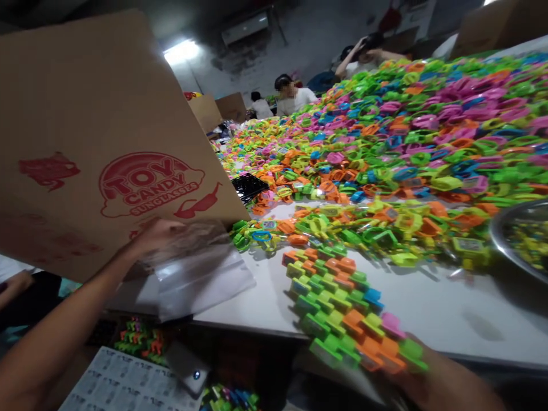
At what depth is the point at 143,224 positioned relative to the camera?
42.8cm

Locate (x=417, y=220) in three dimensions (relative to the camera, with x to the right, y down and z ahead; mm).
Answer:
(312, 46, 495)

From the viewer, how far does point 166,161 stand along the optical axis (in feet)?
1.236

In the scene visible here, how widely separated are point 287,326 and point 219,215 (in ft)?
1.273

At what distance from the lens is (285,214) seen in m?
0.739

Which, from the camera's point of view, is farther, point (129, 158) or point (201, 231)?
point (201, 231)

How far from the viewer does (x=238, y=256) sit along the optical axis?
552 mm

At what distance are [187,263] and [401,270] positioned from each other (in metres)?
0.566

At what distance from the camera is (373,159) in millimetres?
742

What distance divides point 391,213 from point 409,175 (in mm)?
271

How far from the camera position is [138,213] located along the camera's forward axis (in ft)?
1.309

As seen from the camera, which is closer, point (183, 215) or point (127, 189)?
point (127, 189)

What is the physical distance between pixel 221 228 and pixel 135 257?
0.247m

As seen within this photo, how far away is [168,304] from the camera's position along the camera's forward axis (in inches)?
16.88

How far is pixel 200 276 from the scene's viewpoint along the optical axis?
1.642 feet

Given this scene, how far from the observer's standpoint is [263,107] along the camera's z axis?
14.077 ft

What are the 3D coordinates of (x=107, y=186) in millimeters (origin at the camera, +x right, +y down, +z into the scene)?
(-368, -56, 325)

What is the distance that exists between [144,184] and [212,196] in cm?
18.6

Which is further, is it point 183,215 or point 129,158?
point 183,215

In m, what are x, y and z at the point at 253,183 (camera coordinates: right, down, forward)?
(-0.086, -0.112, 0.708)

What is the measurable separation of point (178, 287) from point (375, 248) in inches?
21.67
